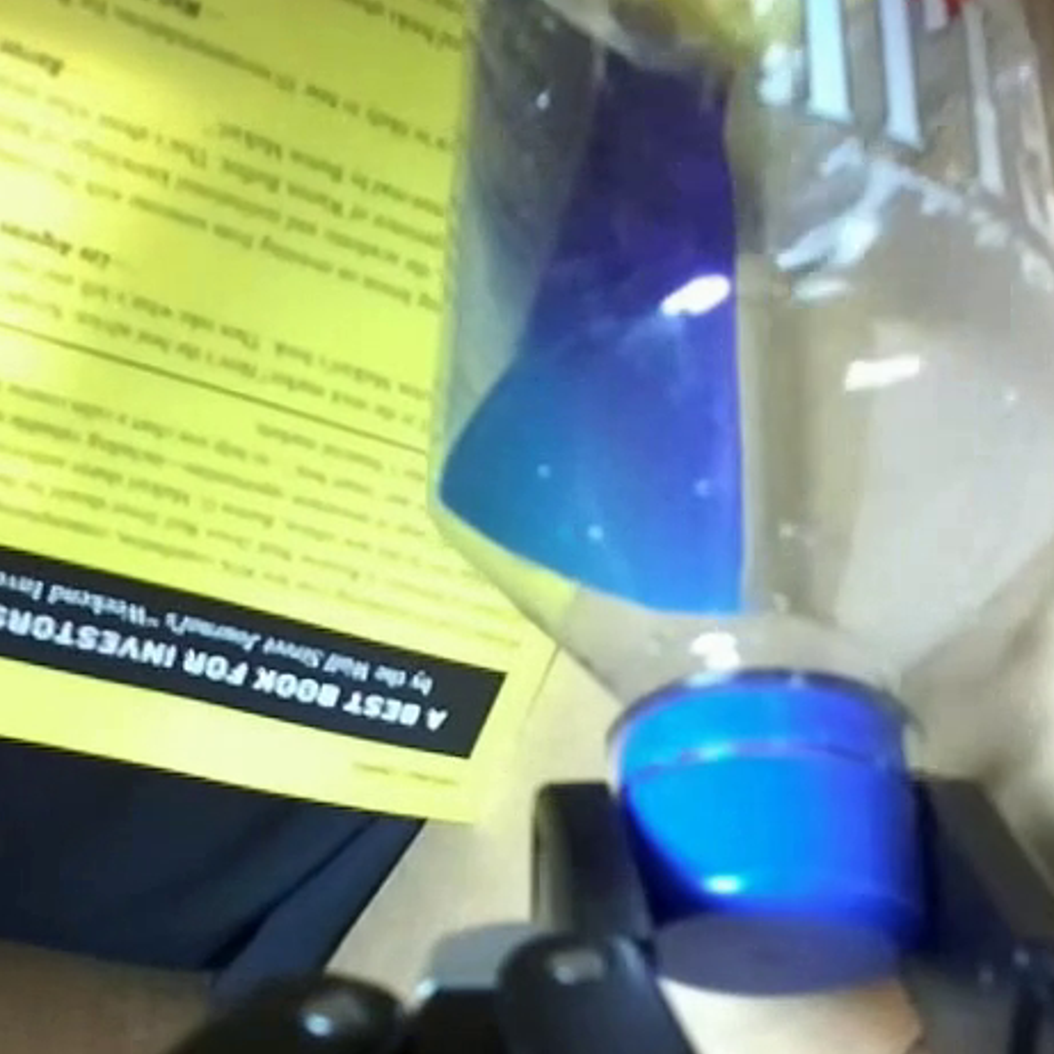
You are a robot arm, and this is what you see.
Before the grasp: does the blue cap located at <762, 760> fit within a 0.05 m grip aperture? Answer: yes
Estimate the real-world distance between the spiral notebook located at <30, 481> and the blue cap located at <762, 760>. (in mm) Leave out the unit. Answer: 168
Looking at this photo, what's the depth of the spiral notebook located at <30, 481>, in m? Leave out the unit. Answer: 0.280
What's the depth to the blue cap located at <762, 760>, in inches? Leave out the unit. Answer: 6.0
